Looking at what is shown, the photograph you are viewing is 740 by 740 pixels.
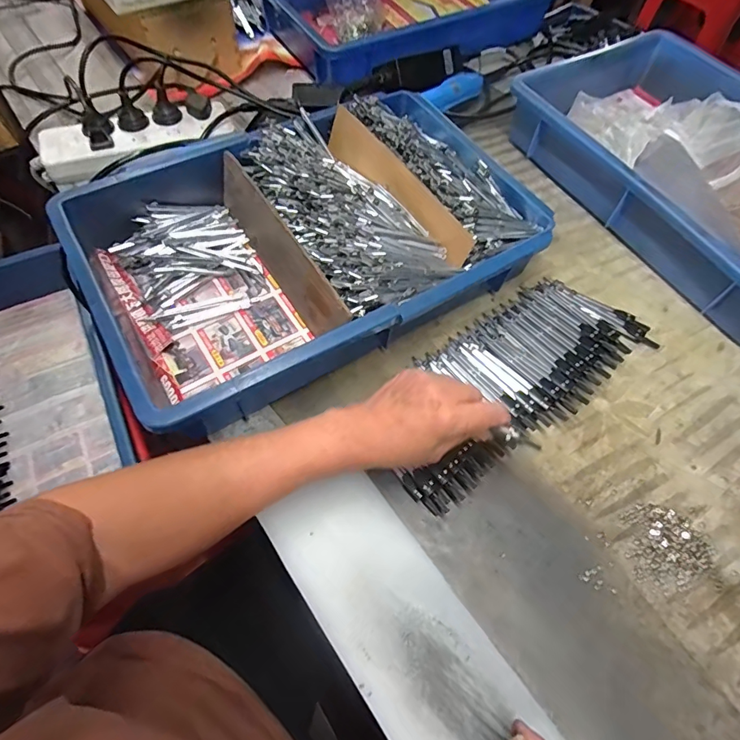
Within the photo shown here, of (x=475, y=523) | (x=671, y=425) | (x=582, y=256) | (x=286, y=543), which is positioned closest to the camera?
(x=286, y=543)

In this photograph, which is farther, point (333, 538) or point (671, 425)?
point (671, 425)

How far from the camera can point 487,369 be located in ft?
1.436

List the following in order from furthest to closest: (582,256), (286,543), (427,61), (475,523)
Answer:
1. (427,61)
2. (582,256)
3. (475,523)
4. (286,543)

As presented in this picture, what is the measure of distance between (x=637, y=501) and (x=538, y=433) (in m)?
0.098

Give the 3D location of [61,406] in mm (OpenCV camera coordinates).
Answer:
(-392, 46, 570)

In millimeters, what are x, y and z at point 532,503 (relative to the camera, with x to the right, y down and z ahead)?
(140, 115, 387)

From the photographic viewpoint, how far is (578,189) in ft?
1.839

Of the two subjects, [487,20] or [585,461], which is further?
[487,20]

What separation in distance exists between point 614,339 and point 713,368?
11.9 centimetres

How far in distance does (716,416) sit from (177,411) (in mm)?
490

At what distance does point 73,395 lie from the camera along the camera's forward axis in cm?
57.7

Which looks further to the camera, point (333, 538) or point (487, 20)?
point (487, 20)

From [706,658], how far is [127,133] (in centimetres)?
77.3

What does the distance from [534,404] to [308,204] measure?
292 millimetres

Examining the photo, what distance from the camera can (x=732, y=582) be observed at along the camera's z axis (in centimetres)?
36.3

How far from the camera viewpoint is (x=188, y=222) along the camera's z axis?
0.486m

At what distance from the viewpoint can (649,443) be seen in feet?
1.382

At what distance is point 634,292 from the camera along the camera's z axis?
51.1cm

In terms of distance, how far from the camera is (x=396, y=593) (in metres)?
0.338

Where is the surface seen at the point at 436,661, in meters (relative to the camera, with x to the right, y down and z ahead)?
(0.047, 0.205, 0.316)

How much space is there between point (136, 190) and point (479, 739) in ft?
1.845

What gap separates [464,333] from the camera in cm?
47.1
